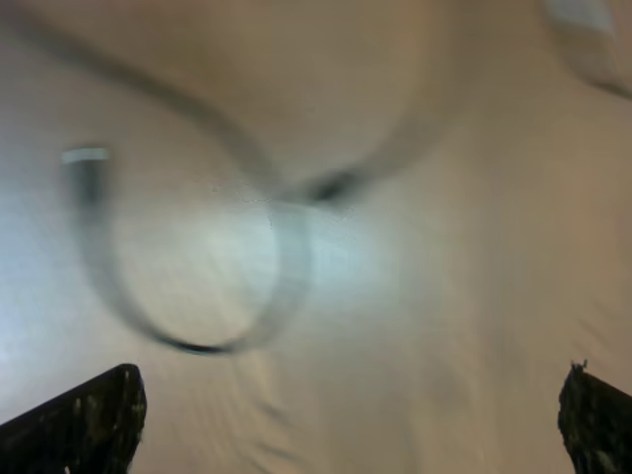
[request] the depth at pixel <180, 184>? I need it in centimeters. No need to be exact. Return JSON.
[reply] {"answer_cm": 26}
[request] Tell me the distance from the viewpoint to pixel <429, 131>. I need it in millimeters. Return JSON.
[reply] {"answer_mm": 293}
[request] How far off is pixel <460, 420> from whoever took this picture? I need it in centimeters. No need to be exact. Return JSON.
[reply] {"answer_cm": 36}
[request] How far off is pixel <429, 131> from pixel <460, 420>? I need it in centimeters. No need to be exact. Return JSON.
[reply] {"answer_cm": 25}
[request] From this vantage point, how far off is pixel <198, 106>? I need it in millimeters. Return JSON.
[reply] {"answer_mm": 249}
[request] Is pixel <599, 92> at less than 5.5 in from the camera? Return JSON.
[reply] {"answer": false}
